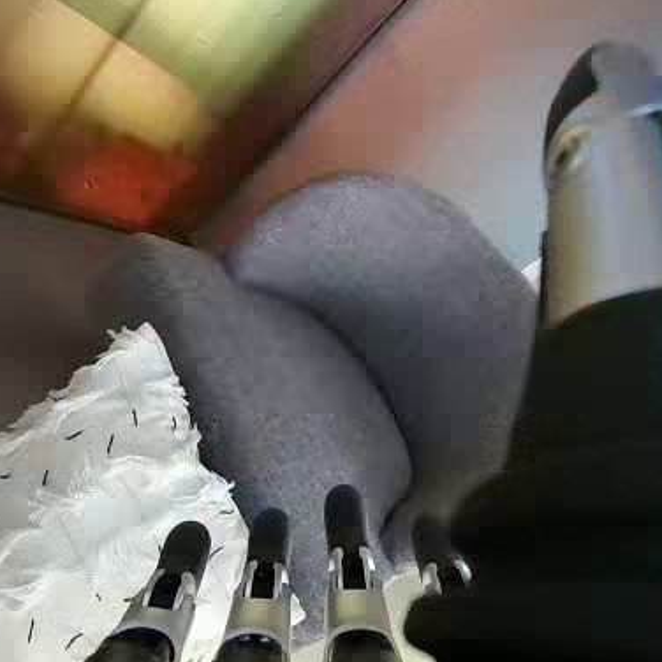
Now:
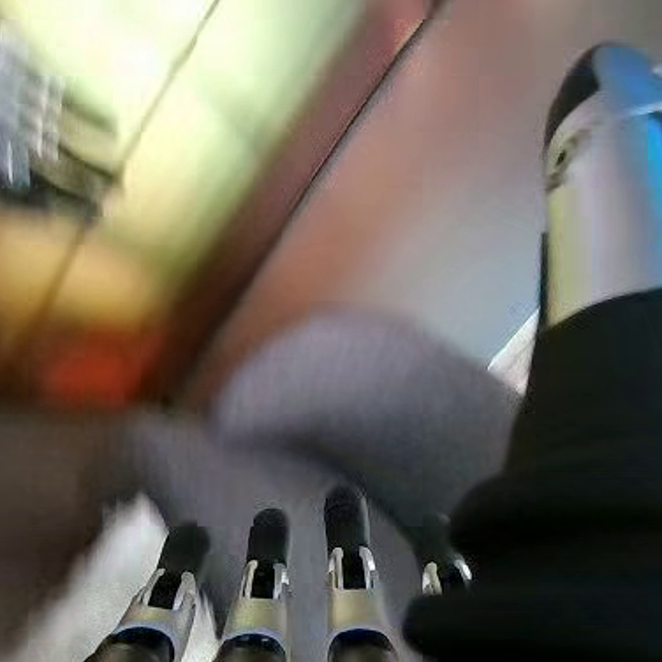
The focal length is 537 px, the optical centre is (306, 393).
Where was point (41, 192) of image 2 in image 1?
moved
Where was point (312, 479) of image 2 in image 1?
[317, 343]
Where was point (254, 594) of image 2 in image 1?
on the gripper
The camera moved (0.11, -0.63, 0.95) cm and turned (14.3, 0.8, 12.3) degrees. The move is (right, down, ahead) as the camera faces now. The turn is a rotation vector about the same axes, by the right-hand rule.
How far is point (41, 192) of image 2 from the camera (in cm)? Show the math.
Same point in image 1: it moved, so can't triangulate
Depth by eye ≈ 23.2 cm
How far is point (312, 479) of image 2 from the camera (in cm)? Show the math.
Same point in image 1: (317, 343)
Lens distortion: small
With the camera's turn undone = (317, 343) rotated by (-14.3, -0.8, -12.3) degrees = (313, 476)
Disparity in y = 476 - 479 = -3 px, too small to triangulate
Depth by eye ≈ 104.0 cm
